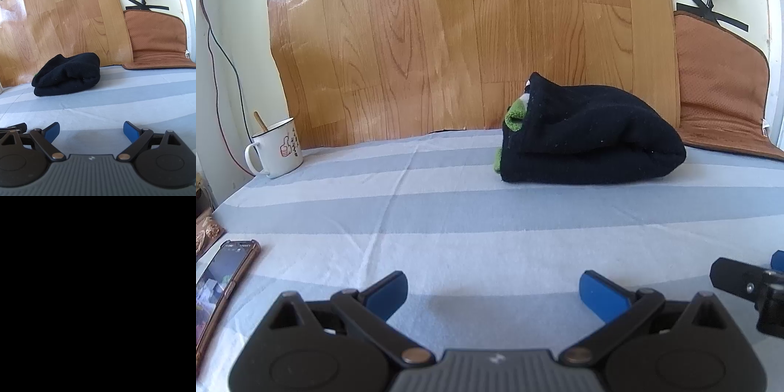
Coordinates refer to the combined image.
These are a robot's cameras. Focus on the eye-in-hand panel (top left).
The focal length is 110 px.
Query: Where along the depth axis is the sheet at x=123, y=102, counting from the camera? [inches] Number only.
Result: 8.2
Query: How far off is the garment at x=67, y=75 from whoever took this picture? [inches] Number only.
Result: 9.8
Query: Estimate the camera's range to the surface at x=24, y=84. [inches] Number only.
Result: 18.5
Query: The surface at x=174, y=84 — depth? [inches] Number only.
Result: 8.9
